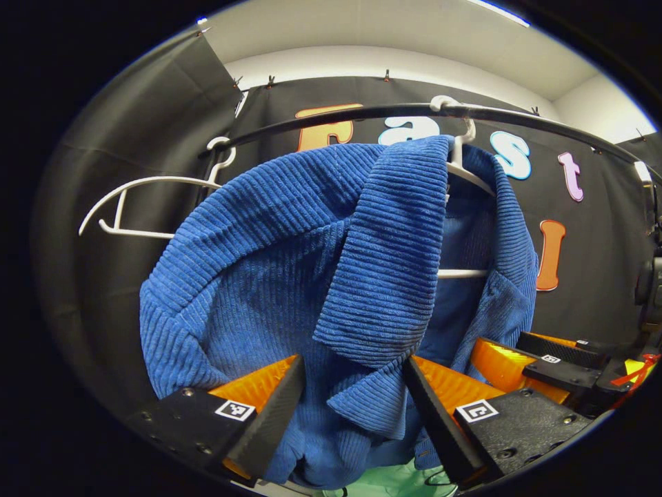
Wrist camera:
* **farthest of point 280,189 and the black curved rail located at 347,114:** the black curved rail located at 347,114
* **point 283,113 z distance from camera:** 733 mm
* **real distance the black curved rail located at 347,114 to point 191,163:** 692 mm
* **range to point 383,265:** 107 mm
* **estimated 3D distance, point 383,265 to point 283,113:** 923 mm
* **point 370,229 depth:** 109 mm
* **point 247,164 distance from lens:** 765 mm
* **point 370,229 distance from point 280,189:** 54 mm
